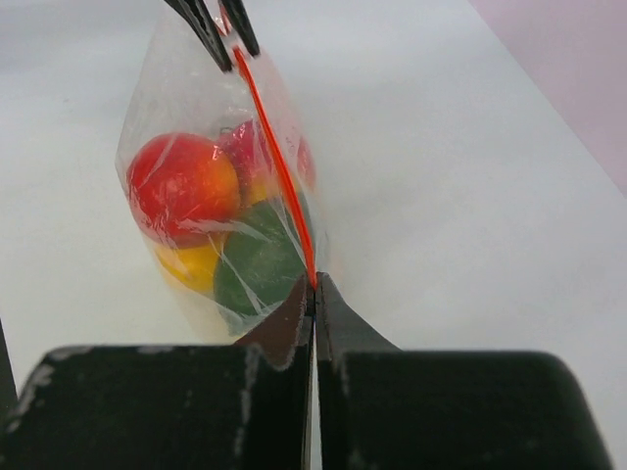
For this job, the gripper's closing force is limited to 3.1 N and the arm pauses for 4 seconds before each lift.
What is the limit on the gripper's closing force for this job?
The gripper's closing force is limited to 3.1 N.
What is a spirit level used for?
A spirit level is used to check whether a surface is perfectly horizontal or vertical.
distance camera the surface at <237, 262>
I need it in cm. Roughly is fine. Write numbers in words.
twenty-four centimetres
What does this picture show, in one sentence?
A clear plastic bag holding colorful fruit-like items sits on a white surface, seen from a camera mounted by a dark gripper.
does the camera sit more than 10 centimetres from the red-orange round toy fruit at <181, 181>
yes
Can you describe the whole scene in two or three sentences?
A transparent plastic bag with red, yellow and dark green fruit-like items inside lies on a plain white surface. Dark gripper parts show at the bottom and top of the view, with a thin orange-red strip running between them. A pale pinkish area fills the upper right corner.
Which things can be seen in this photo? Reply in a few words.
Clear plastic bag, red, yellow and green fruit-like items, orange-red strip, dark gripper parts, white surface.
